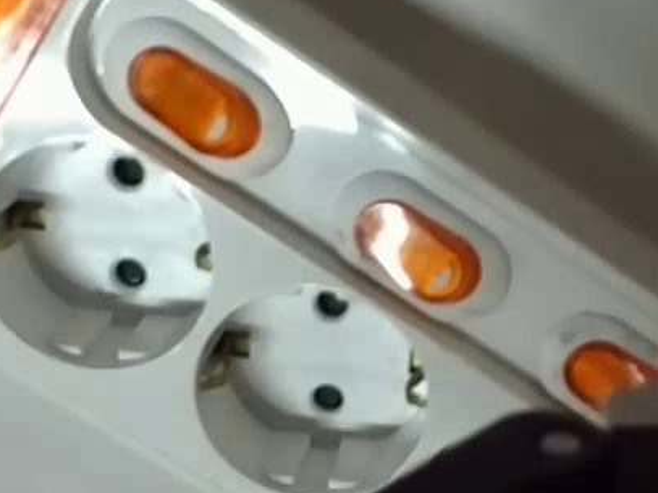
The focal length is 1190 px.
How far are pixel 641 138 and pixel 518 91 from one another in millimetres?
25

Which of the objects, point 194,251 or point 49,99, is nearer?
point 49,99

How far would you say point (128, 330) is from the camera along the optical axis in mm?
217

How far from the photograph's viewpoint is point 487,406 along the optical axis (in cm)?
20.2

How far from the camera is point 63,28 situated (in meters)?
0.189

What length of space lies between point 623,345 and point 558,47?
2.25 inches

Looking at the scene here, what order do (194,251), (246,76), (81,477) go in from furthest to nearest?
(81,477)
(194,251)
(246,76)

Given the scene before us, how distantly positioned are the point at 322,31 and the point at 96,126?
0.132 feet

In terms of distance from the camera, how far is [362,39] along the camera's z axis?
0.721 ft

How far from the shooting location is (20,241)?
0.217 metres

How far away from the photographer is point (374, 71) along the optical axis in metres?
0.201

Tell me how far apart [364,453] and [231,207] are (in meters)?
0.055

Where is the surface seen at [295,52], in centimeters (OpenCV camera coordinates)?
(-0.5, -3.0, 18.7)

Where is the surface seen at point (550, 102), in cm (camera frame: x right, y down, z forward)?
(4.1, -2.7, 21.8)

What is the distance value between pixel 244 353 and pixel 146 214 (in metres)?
0.031

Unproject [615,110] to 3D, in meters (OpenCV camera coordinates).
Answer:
(0.053, -0.025, 0.216)

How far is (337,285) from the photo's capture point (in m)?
0.197

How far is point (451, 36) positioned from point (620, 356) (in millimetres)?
67

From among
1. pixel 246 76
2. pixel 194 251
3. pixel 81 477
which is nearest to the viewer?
pixel 246 76

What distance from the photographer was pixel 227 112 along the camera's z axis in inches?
7.46

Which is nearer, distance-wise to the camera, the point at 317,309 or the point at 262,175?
the point at 262,175

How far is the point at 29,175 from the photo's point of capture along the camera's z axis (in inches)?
8.29
